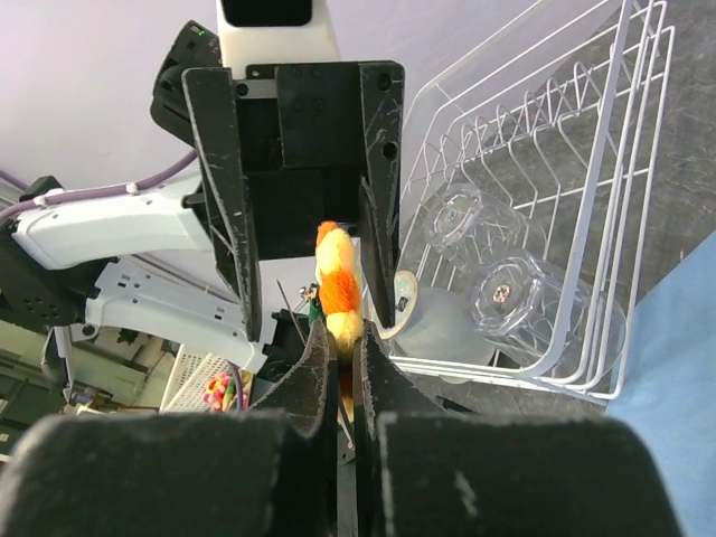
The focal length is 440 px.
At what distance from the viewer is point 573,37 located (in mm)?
549

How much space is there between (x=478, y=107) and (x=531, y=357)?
0.428m

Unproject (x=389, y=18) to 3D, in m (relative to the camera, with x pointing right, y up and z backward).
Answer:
(0.045, 0.336, -0.580)

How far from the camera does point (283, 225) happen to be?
0.237 meters

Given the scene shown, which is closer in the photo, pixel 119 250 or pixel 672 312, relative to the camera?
pixel 672 312

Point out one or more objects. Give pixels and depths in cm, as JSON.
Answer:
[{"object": "brooch", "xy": [338, 284], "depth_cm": 12.9}]

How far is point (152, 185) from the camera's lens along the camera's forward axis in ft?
1.208

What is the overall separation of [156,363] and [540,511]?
5.997 meters

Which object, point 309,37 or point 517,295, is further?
point 517,295

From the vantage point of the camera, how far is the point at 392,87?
20.3 cm

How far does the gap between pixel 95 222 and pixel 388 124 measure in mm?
287

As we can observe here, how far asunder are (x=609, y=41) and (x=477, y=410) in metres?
0.439

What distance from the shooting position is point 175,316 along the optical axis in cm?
47.7

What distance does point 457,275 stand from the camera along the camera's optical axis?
1.660ft

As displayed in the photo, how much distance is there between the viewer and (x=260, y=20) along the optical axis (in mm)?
202

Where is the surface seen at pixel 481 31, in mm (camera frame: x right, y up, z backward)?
(172, 326, -594)

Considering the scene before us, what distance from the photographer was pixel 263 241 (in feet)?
0.788

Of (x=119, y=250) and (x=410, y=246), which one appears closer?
(x=119, y=250)
